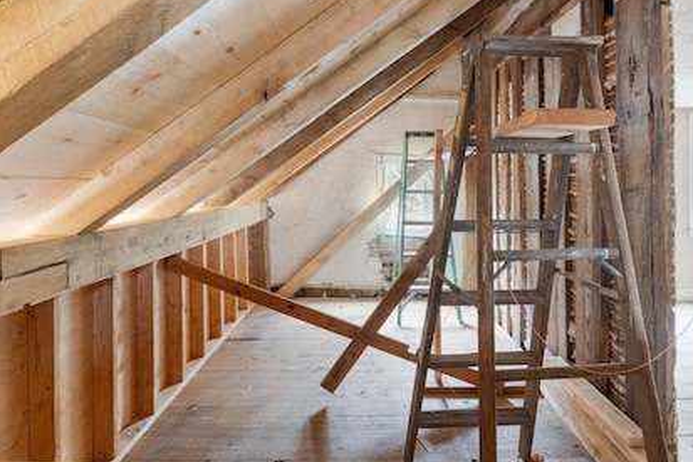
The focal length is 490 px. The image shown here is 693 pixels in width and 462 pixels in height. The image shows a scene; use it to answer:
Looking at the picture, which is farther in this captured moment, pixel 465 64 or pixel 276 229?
pixel 276 229

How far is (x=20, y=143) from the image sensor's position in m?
1.07

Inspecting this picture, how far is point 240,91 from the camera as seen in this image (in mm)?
1411

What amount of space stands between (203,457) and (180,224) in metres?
1.18

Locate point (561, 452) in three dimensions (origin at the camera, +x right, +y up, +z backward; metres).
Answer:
(0.97, -0.99, -2.23)

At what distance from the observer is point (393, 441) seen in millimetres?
2378

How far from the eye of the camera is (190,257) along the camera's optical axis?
11.8 feet

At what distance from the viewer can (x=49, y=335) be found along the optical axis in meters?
1.83

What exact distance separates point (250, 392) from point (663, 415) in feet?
6.98

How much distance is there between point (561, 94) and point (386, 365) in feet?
7.05

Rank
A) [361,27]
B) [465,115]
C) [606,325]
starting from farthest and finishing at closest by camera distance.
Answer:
1. [606,325]
2. [465,115]
3. [361,27]

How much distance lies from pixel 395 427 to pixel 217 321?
1.96 m

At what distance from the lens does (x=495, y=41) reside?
1607 mm

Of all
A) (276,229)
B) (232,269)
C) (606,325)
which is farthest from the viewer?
(276,229)

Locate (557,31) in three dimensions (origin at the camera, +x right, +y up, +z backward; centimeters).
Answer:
(119, 113, -267)

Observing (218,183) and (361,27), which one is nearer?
(361,27)

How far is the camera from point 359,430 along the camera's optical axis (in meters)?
2.49

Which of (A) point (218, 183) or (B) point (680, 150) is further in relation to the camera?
(B) point (680, 150)

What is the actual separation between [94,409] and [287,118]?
1480 millimetres

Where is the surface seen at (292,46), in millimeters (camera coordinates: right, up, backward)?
(-154, 541, -1426)

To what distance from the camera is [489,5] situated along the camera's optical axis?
285cm

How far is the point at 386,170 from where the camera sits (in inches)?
213

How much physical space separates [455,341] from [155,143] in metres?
2.96
